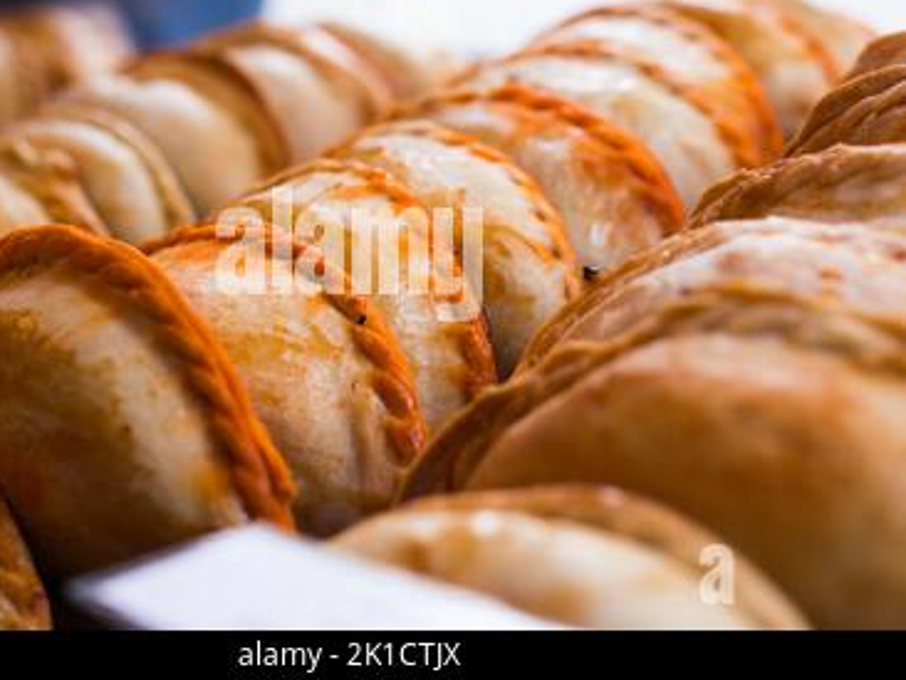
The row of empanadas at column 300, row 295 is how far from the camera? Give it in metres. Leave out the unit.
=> 0.595
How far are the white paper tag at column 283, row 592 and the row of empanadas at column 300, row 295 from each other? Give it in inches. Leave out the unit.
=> 6.5
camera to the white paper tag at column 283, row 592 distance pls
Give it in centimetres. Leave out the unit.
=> 43.9
